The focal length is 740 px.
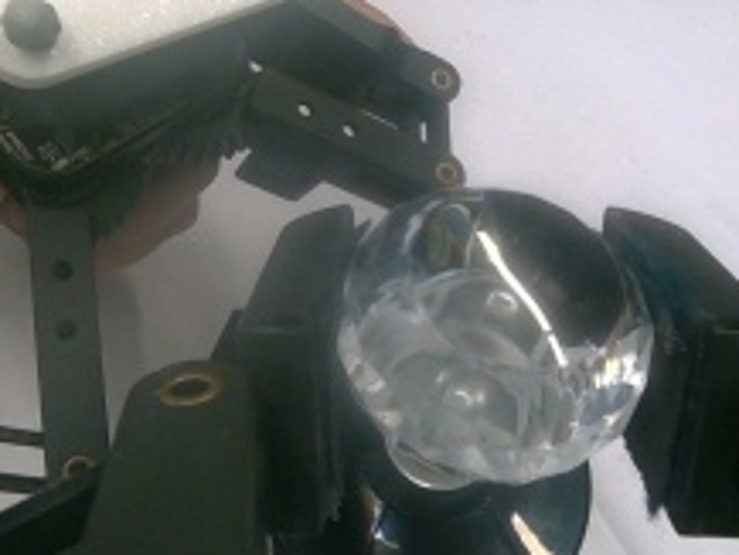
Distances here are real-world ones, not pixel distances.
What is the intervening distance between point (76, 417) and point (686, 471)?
0.096 m

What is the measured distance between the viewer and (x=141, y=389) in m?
0.073

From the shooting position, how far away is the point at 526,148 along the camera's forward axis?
315mm

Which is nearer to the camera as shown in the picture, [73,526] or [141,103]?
[73,526]

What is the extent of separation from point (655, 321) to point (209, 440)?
51 mm

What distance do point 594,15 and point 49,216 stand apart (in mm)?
350

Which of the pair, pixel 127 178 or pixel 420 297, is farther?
pixel 127 178

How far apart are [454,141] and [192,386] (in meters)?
0.256

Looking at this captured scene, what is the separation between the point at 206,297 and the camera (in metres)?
0.249

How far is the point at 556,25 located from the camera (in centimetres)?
38.8

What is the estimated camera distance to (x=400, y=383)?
3.20 inches

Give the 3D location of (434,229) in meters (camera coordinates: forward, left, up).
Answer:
(0.089, -0.008, 0.006)

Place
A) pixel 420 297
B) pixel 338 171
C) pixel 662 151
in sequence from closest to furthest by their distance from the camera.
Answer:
pixel 420 297, pixel 338 171, pixel 662 151

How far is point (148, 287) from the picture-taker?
25.1 cm

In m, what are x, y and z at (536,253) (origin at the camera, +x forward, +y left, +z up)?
(0.086, -0.020, 0.003)

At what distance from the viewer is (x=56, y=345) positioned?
0.128m

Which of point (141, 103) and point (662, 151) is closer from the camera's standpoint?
point (141, 103)

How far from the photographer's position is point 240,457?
0.063 m

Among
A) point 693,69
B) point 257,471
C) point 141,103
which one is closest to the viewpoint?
point 257,471

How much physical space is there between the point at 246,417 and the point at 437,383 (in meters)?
0.022

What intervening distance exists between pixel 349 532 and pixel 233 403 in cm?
3.9

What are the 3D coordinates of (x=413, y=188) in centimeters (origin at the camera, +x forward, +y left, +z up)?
(16.0, -1.0, 1.9)

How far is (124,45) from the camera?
0.308 ft
